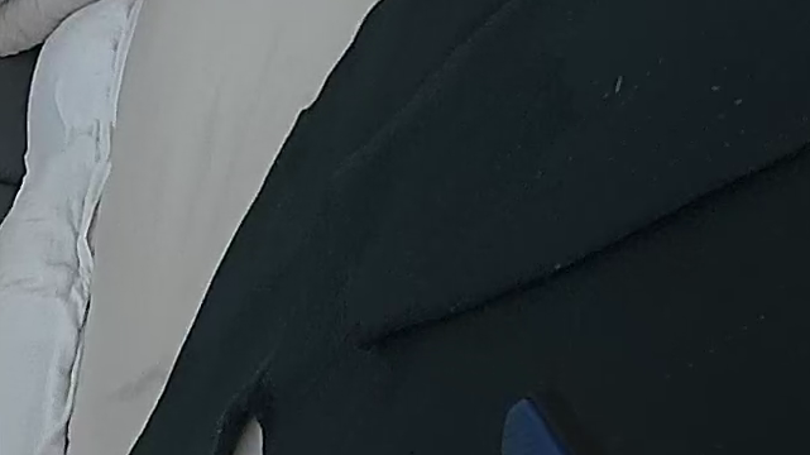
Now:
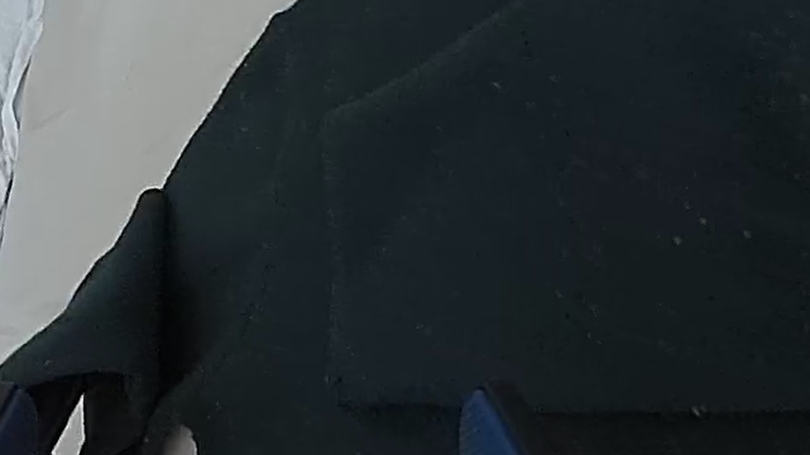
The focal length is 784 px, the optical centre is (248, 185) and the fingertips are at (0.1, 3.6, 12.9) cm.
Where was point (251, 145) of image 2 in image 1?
[286, 211]
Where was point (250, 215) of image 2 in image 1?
[287, 258]
